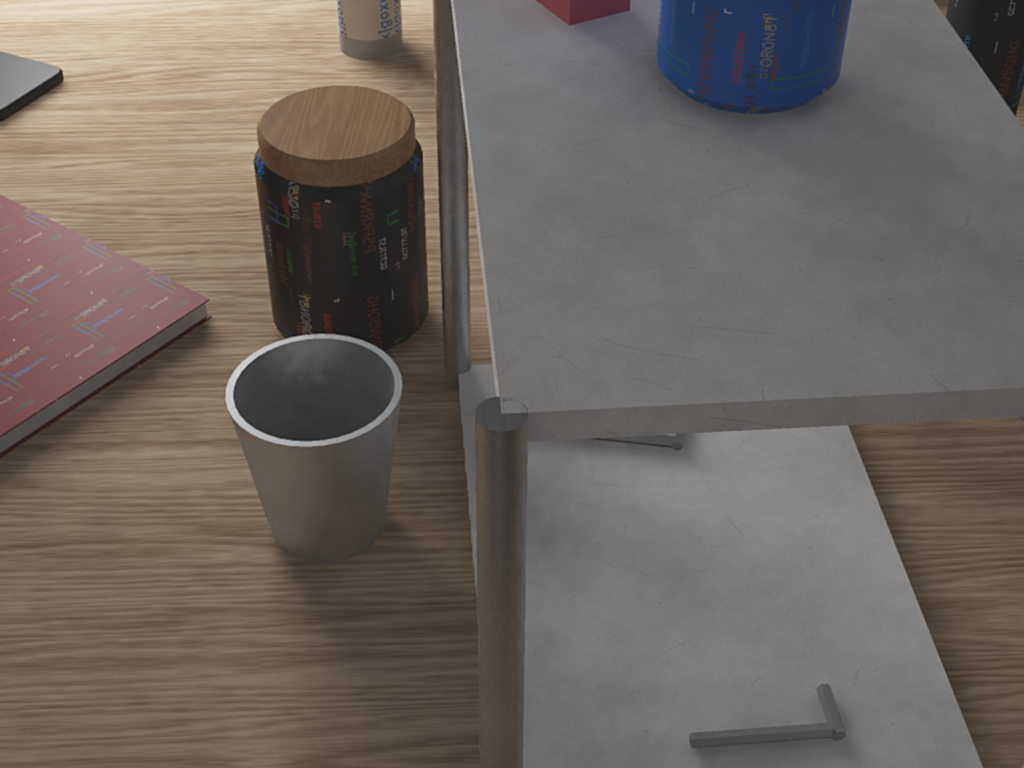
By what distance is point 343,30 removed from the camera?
1.003 m

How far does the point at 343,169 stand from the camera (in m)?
0.679

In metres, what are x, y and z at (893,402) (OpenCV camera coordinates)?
(0.100, 0.005, 0.379)

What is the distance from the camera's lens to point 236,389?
614mm

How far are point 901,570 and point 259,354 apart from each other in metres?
0.293

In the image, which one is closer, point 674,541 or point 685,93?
point 685,93

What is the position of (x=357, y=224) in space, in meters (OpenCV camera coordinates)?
(-0.074, -0.076, 0.695)

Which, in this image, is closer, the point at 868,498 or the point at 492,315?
the point at 492,315

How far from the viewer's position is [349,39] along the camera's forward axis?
1.003 m

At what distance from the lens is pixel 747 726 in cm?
56.2

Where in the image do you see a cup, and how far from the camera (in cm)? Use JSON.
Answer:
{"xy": [325, 477], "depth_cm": 59.8}

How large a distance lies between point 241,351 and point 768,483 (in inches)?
11.08

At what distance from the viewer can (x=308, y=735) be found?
57.0 cm

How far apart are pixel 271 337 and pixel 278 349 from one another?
5.35 inches

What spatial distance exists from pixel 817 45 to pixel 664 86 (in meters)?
0.057

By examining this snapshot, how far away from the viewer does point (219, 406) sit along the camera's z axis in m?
0.723

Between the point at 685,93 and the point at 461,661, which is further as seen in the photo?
the point at 461,661

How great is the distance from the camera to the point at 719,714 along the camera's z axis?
0.566 metres

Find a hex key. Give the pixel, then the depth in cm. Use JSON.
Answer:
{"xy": [779, 732], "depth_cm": 55.3}
